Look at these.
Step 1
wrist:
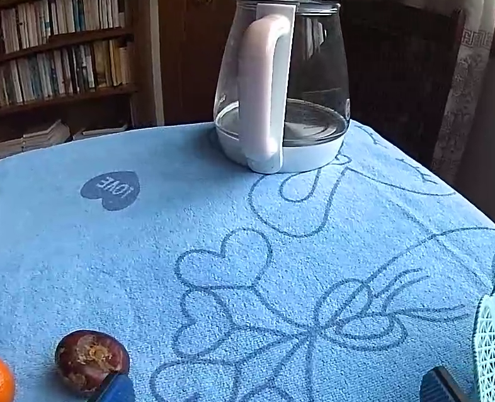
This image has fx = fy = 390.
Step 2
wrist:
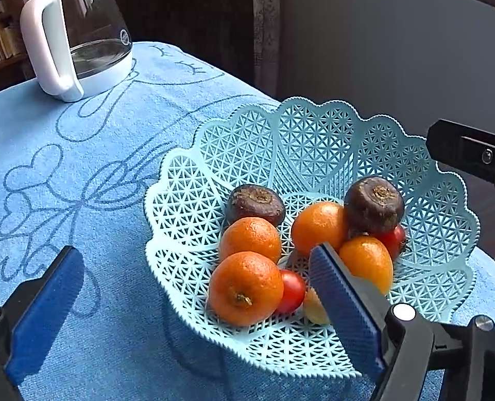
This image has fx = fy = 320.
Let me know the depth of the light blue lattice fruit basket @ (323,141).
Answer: Somewhere near 10.4 inches.
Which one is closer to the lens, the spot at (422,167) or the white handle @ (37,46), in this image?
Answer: The spot at (422,167).
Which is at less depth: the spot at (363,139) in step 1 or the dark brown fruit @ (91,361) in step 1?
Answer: The dark brown fruit @ (91,361) in step 1.
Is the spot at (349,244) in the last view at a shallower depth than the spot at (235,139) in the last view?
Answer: Yes
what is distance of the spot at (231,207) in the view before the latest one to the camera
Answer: Close to 13.5 inches.
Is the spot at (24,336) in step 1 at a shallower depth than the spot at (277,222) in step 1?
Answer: Yes
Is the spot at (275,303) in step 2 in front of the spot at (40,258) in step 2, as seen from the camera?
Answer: Yes
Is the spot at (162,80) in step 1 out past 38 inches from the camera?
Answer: Yes
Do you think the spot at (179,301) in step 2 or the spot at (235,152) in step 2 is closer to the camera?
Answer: The spot at (179,301) in step 2, I think.
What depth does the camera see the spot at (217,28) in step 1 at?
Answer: Roughly 66.7 inches from the viewpoint.
